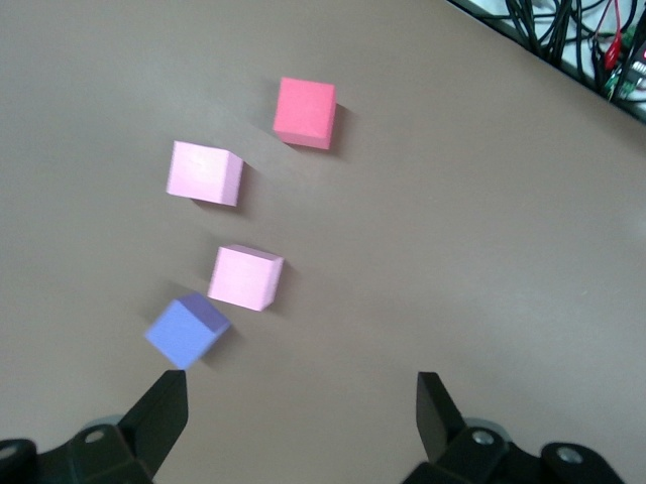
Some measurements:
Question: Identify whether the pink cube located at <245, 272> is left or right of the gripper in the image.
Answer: Left, no doubt.

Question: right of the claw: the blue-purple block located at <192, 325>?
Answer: no

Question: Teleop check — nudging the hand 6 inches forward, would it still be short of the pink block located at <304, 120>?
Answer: yes

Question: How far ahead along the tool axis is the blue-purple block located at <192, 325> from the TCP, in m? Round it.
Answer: Roughly 0.28 metres.

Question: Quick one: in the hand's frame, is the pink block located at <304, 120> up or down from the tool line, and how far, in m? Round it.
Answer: In the gripper's own frame, the vertical correction needed to align with the pink block located at <304, 120> is 0.18 metres up.

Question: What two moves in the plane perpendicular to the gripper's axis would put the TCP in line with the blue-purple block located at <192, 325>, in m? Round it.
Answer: You'd move 0.14 metres to the left and 0.05 metres down.

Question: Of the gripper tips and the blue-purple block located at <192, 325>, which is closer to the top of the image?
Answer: The blue-purple block located at <192, 325> is nearer the top of the image than the gripper tips.

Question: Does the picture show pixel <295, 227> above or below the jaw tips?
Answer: Pixel <295, 227> appears above the jaw tips in the picture.

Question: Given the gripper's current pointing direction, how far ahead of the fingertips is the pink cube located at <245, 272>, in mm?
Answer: Looks like 279 millimetres.

